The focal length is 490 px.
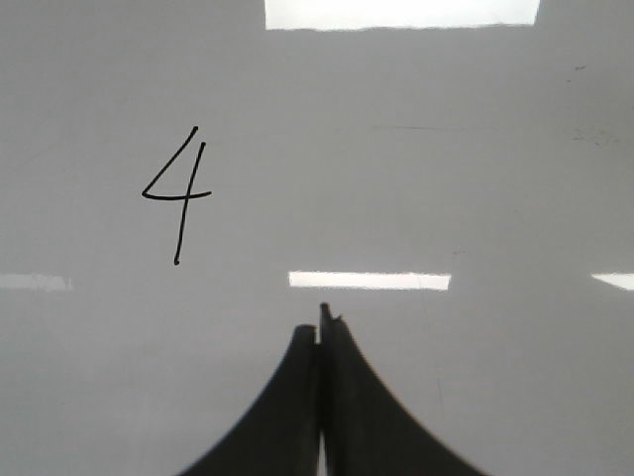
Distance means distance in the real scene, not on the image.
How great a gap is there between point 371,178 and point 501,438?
203 mm

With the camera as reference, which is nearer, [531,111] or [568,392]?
[568,392]

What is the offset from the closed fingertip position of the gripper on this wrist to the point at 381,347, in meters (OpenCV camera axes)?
(0.046, 0.055, 0.233)

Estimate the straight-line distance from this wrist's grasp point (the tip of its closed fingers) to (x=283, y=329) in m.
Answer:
0.245

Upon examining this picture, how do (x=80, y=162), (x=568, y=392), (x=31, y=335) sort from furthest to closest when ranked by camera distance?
(x=80, y=162) → (x=31, y=335) → (x=568, y=392)

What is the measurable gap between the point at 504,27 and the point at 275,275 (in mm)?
272

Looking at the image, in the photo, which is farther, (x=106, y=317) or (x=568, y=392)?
(x=106, y=317)

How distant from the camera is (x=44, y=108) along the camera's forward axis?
40.3 centimetres

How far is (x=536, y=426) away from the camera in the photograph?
1.093 ft

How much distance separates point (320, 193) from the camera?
37.7 cm

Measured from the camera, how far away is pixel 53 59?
41.1 cm

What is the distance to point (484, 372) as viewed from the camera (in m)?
0.343

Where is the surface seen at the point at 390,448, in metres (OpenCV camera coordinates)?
(0.010, 0.030, 0.066)

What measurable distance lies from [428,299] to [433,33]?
0.217 metres

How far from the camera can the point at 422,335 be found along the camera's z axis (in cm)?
35.0

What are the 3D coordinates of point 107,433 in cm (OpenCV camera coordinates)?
(-14.6, 14.6, 34.8)

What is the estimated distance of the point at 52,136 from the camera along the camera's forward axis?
397 millimetres

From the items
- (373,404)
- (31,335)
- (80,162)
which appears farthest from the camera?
(80,162)

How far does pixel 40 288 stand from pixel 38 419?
0.094 meters

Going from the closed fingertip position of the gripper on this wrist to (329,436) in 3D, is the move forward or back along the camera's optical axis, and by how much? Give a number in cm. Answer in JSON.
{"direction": "back", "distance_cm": 2.7}

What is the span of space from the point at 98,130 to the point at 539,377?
1.248 feet

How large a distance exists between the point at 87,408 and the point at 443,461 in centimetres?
35.4

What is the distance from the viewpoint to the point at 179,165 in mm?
387

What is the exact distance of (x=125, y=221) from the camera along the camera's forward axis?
37.9 cm

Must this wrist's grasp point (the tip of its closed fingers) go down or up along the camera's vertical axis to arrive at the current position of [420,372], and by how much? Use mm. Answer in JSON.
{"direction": "down", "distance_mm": 70}

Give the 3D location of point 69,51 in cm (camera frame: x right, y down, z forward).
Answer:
(-20.4, -14.7, 41.2)

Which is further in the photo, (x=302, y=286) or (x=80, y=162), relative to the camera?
(x=80, y=162)
